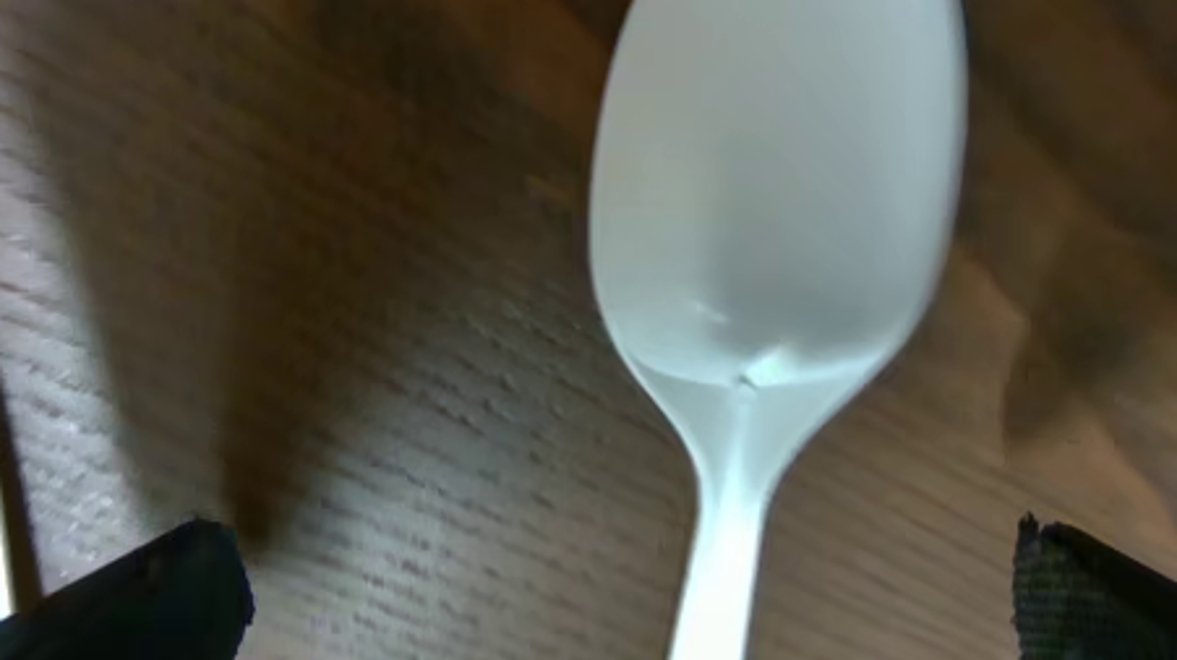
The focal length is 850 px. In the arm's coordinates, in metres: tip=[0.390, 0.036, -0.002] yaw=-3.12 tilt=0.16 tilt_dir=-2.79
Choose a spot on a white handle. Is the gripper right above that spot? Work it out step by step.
White handle: pixel (708, 637)
Where the gripper would land: (602, 499)
Offset right in the image ≈ 0.014 m
Offset up in the image ≈ -0.024 m
Image right, in the arm's axes = (cos(yaw), sin(yaw)) = (cos(-3.12), sin(-3.12)) = (-1.000, -0.022)
Image up, in the arm's axes = (-sin(yaw), cos(yaw)) = (0.022, -1.000)
Move = offset right × image right + offset up × image up = 0.014 × (-1.000, -0.022) + (-0.024) × (0.022, -1.000) = (-0.015, 0.024) m
Goal = tip + move = (0.390, 0.036) + (-0.015, 0.024) = (0.375, 0.060) m
Length of the move = √((-0.015)² + 0.024²) = 0.028 m
Lined up (within 0.02 m)? 0.028 ≥ 0.02, so no
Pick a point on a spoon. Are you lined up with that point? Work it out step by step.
Spoon: pixel (784, 121)
Where the gripper would land: (602, 499)
Offset right in the image ≈ 0.018 m
Offset up in the image ≈ 0.049 m
Image right, in the arm's axes = (cos(yaw), sin(yaw)) = (cos(-3.12), sin(-3.12)) = (-1.000, -0.022)
Image up, in the arm's axes = (-sin(yaw), cos(yaw)) = (0.022, -1.000)
Move = offset right × image right + offset up × image up = 0.018 × (-1.000, -0.022) + 0.049 × (0.022, -1.000) = (-0.017, -0.049) m
Goal = tip + move = (0.390, 0.036) + (-0.017, -0.049) = (0.373, -0.013) m
Length of the move = √((-0.017)² + (-0.049)²) = 0.052 m
Lined up (within 0.02 m)? 0.052 ≥ 0.02, so no
